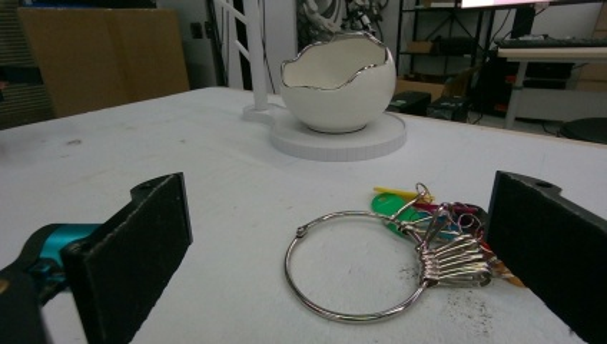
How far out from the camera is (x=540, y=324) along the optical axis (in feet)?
0.47

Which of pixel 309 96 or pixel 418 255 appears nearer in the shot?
pixel 418 255

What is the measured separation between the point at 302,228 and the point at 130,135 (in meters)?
0.35

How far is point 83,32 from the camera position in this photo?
5.822 ft

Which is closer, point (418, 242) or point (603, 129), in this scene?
point (418, 242)

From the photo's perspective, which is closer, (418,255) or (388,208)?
(418,255)

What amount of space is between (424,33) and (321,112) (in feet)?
10.78

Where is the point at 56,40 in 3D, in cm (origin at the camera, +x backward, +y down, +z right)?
(-172.3, -72.9, -137.6)

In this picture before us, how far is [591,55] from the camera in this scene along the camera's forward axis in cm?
102.3

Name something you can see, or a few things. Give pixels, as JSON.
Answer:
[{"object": "white eggshell-shaped bowl", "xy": [337, 85]}, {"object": "large metal key ring", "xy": [351, 264]}]

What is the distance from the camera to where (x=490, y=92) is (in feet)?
8.23

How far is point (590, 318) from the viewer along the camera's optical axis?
0.06 metres

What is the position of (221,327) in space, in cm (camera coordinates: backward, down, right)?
(-15.1, 7.6, -4.0)

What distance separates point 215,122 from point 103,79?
73.58 inches

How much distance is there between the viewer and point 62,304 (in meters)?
0.17

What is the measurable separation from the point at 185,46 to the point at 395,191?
2.78 meters

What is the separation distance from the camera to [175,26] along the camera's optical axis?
7.007 ft

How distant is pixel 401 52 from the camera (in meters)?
3.25
